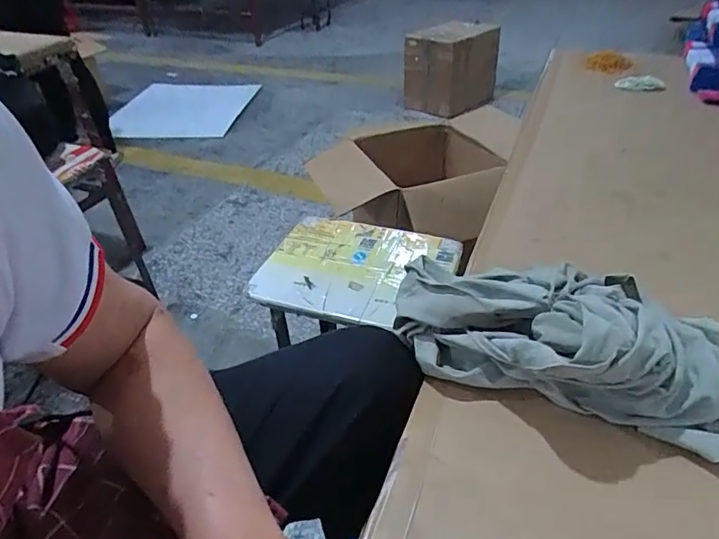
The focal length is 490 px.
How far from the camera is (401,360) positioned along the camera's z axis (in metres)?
0.419

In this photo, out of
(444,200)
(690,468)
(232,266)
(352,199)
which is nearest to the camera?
(690,468)

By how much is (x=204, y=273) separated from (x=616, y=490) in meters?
1.497

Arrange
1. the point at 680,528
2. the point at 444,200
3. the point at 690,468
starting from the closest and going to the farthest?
the point at 680,528 → the point at 690,468 → the point at 444,200

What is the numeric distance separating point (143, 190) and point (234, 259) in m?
0.660

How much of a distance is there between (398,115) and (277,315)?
7.622 ft

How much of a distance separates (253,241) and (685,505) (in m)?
1.576

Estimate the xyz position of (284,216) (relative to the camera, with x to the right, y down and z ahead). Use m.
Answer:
(-0.299, -0.211, 1.957)

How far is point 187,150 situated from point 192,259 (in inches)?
35.98

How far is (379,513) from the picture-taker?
0.331 metres

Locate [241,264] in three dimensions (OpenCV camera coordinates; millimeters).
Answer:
(-410, -16, 1721)

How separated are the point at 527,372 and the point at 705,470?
129 millimetres

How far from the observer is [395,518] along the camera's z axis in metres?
0.327

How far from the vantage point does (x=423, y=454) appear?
360mm

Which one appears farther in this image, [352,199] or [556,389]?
[352,199]

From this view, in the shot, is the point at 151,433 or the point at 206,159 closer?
the point at 151,433

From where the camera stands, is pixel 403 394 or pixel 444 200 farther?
pixel 444 200

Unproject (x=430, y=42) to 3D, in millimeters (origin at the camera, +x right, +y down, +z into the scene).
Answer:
(359, -1147, 2492)

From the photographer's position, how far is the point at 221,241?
69.62 inches

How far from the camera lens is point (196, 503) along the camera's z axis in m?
0.282

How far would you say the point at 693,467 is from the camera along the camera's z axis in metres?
0.340

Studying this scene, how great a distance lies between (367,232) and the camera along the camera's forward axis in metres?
0.862

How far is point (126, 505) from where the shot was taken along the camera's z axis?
1.110ft
